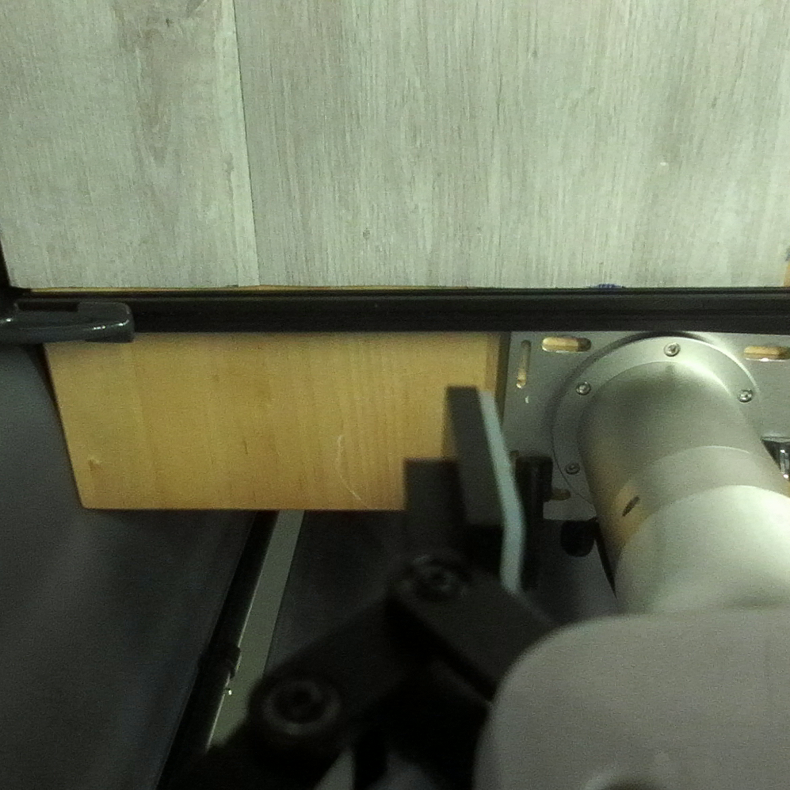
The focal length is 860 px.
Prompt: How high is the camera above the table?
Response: 48.1 cm

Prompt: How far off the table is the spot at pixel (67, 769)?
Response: 12.8 cm

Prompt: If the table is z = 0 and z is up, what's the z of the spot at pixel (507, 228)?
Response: 0.0 cm

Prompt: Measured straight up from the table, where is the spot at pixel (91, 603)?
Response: 3.9 cm

